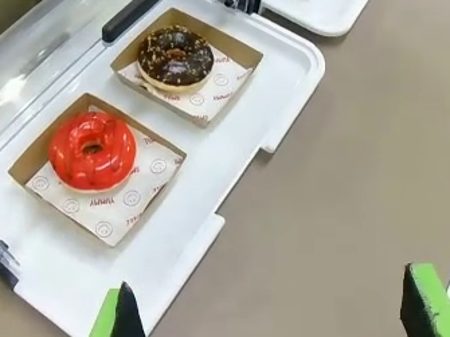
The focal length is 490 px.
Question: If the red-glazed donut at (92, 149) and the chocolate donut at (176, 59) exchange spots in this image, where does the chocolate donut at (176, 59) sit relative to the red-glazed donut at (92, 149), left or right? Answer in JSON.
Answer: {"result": "left"}

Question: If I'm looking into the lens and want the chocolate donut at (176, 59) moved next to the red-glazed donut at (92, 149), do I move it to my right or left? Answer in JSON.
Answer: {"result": "right"}

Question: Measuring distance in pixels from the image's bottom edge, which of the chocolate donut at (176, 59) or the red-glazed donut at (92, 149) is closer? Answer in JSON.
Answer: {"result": "the red-glazed donut"}

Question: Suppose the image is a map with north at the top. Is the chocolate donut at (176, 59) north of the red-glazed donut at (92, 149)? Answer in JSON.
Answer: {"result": "yes"}

